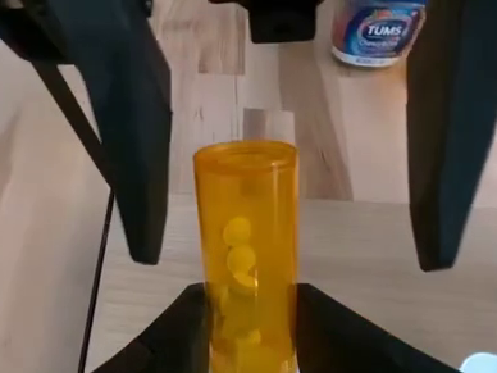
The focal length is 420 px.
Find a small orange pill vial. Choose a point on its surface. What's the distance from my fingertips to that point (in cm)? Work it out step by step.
Where the fingertips would meet: pixel (255, 301), depth ≈ 10.9 cm
Small orange pill vial: pixel (245, 260), depth ≈ 9.2 cm
Ahead = object depth - fingertip depth = 9.2 - 10.9 = -1.7 cm
Right of the fingertips ≈ -0.4 cm
Down from the fingertips ≈ -1.2 cm
Straight-line distance = √(ahead² + right² + down²) = √((-1.7)² + (-0.4)² + (-1.2)²) = 2.1 cm
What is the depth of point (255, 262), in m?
0.092
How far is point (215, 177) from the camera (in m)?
0.088
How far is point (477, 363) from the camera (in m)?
0.217
